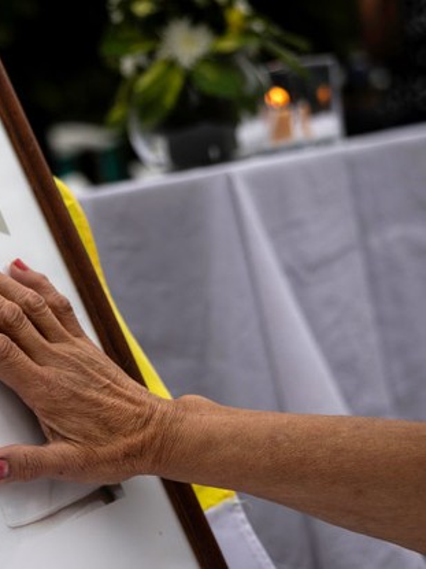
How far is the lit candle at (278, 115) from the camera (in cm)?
356.9
